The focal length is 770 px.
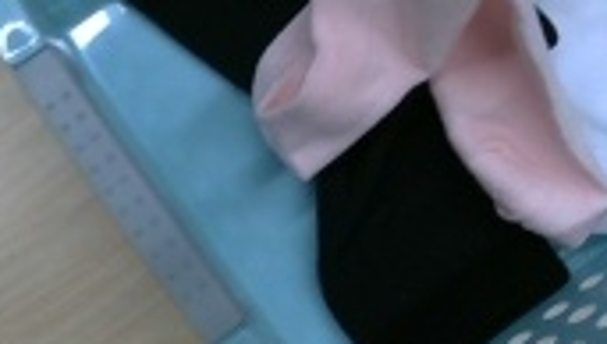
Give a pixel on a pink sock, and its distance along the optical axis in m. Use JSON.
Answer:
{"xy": [459, 54], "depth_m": 0.235}

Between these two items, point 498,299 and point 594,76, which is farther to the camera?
point 594,76

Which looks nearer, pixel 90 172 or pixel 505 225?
pixel 90 172

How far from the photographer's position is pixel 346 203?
9.76 inches

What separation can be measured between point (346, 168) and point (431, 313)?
0.178ft

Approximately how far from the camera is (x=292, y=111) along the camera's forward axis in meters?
0.225

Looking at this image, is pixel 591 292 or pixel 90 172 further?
pixel 591 292

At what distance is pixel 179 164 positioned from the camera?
25.6 centimetres

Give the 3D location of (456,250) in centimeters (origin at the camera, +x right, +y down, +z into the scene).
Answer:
(4.9, 2.5, 25.5)

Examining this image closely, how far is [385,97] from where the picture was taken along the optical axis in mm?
234

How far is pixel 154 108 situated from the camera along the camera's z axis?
258 mm

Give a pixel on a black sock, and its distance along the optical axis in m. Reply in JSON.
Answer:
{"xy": [413, 214], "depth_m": 0.253}

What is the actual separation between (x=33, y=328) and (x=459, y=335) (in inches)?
5.43

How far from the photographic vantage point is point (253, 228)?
256 millimetres

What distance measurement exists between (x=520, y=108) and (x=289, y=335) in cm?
10.2

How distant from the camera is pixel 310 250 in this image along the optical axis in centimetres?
25.7

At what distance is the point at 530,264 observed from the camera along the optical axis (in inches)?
10.13

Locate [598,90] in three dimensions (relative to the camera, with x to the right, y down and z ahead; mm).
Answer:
(101, -28, 275)

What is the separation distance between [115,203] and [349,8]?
0.320 feet

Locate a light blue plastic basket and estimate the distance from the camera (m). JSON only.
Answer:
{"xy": [143, 225], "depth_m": 0.173}
